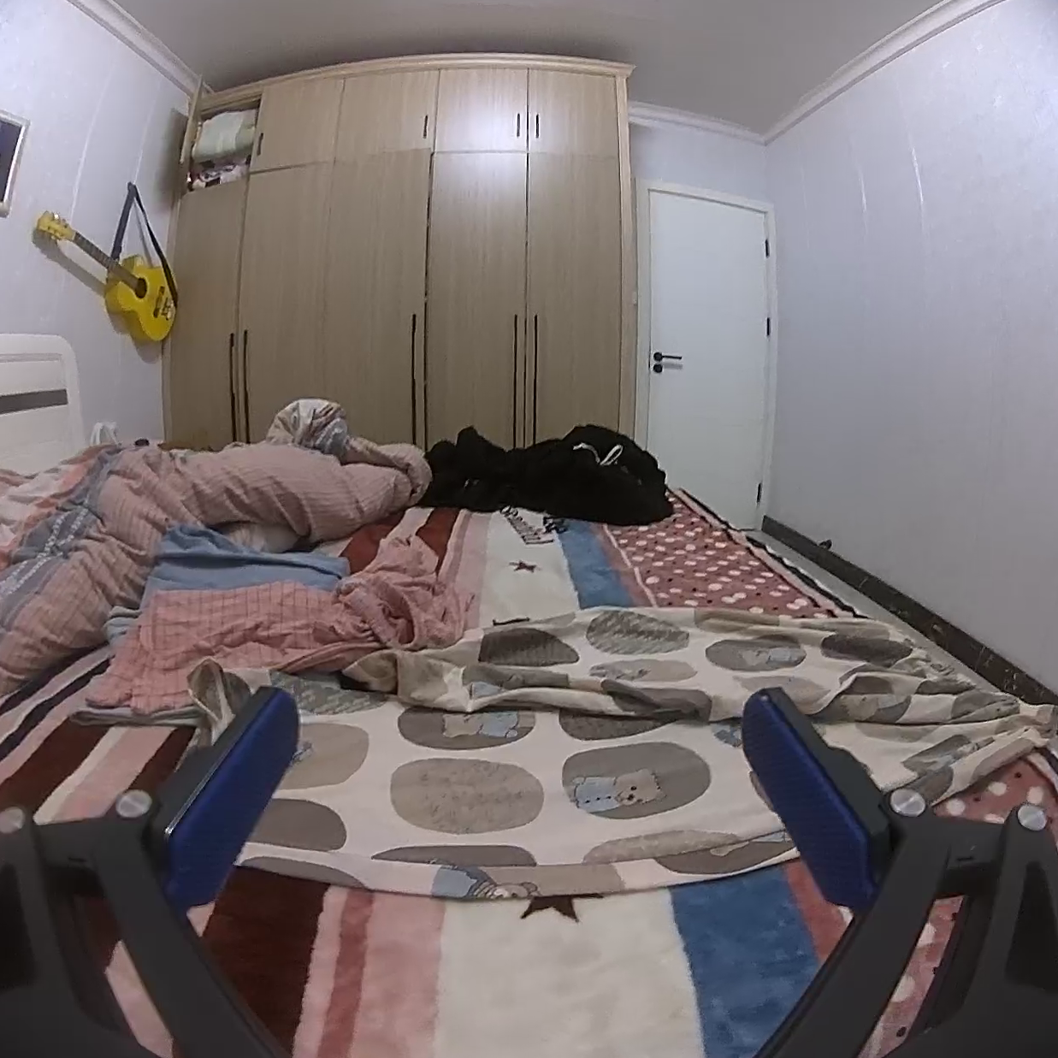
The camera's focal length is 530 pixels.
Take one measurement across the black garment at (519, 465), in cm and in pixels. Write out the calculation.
Physical size ≈ 59.9 cm
Endpoints: (428, 457), (664, 480)
Apparent size = √((664 − 428)² + (480 − 457)²) = 237 px
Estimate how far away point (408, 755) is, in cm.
40.5
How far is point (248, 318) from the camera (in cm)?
194.9
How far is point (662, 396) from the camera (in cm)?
277.7
